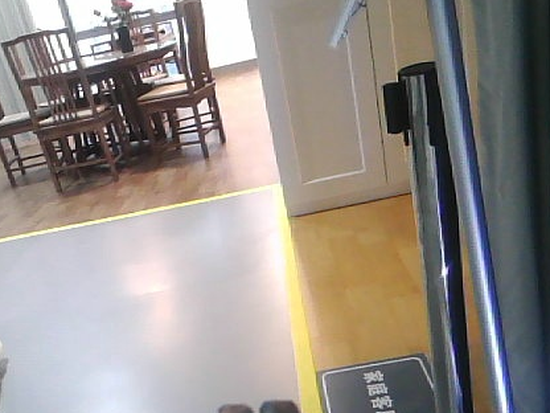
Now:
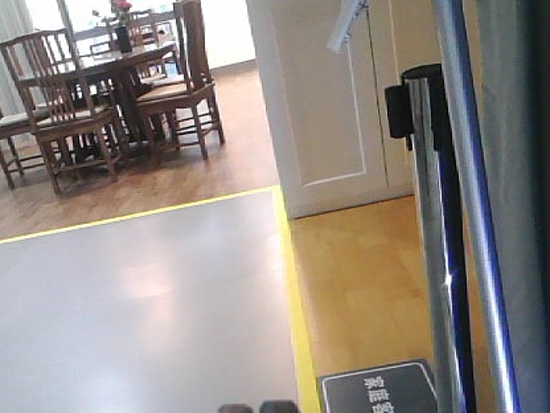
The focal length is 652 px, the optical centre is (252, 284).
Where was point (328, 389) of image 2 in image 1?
[328, 383]
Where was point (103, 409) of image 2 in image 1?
[105, 404]
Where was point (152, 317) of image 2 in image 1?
[153, 313]
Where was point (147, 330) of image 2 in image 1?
[148, 326]
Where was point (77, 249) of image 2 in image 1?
[78, 247]
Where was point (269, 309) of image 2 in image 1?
[269, 305]
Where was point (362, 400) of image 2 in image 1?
[362, 394]
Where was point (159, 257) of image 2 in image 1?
[160, 255]
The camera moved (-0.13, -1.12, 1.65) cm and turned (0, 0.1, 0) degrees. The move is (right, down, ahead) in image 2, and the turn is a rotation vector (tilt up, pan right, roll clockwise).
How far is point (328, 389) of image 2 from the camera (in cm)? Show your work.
Same point in image 1: (328, 383)
Lens distortion: small
Without the rotation = (328, 383) rotated by (0, -0.1, 0) degrees = (327, 383)
Shift in y = 383 − 389 = -6 px, too small to triangulate
Depth ≈ 155.5 cm
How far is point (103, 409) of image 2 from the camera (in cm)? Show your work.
Same point in image 1: (105, 404)
Lens distortion: small
Without the rotation = (105, 404) rotated by (0, -0.1, 0) degrees = (104, 404)
Shift in y = 404 − 409 = -5 px, too small to triangulate
Depth ≈ 183.5 cm
